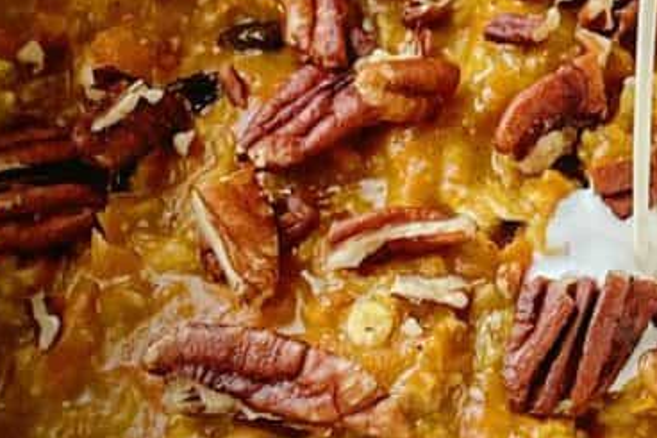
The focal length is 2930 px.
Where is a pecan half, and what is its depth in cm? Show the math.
Pixel: (275, 378)
Edge pixels: (152, 342), (400, 415)
Size in the image = √((400 - 152)² + (415 - 342)²) = 259 px
True size ≈ 3.1 cm
Distance from the camera = focal length · true size / size in the image = 2930 · 3.1 / 259 = 35.1 cm
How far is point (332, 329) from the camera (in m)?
0.359
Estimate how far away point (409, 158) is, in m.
0.370
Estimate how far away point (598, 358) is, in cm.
35.0
